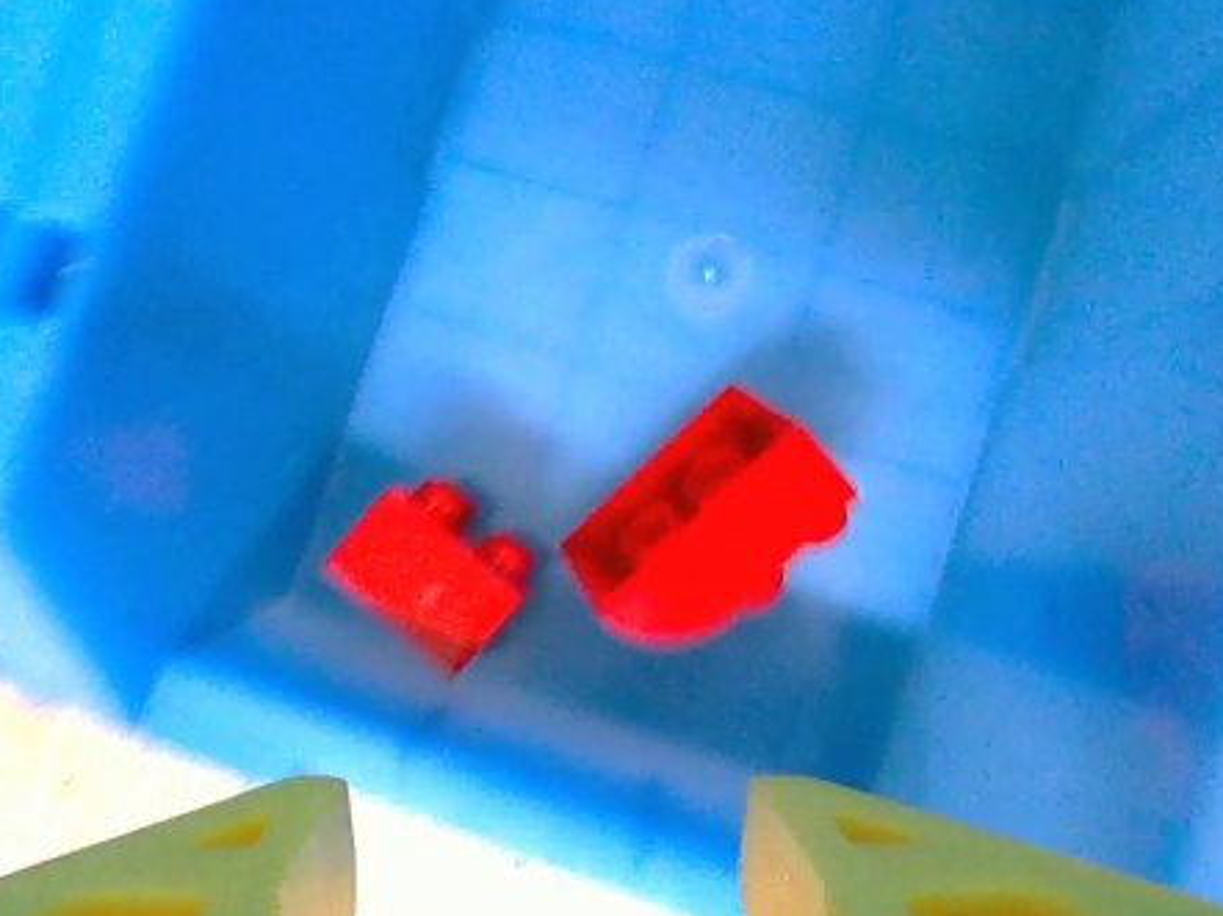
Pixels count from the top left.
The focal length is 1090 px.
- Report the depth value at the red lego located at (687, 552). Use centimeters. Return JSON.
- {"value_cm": 18.6}
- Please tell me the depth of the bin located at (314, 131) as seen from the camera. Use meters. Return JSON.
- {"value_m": 0.172}
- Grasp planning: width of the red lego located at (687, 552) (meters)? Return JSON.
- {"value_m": 0.033}
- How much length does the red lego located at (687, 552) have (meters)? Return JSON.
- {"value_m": 0.048}
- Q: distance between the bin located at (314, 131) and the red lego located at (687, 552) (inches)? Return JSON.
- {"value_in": 3.7}
